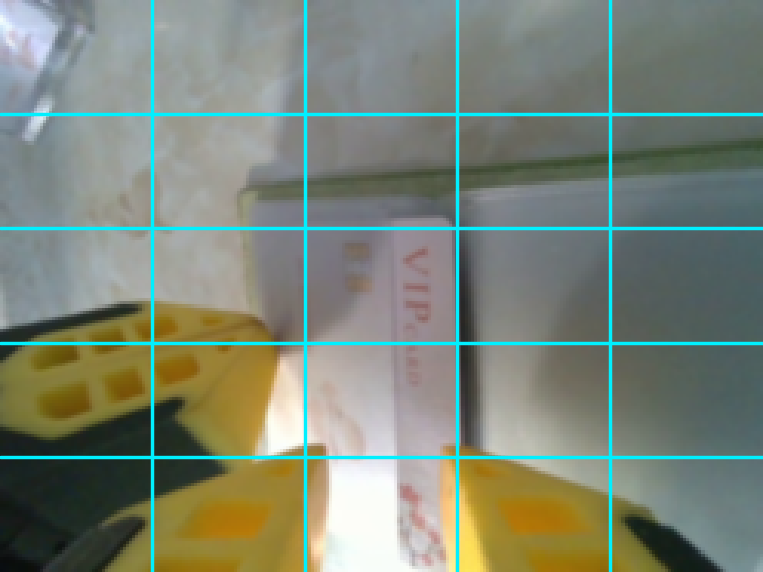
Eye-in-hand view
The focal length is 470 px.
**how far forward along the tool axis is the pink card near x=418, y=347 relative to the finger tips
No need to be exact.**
about 1 in

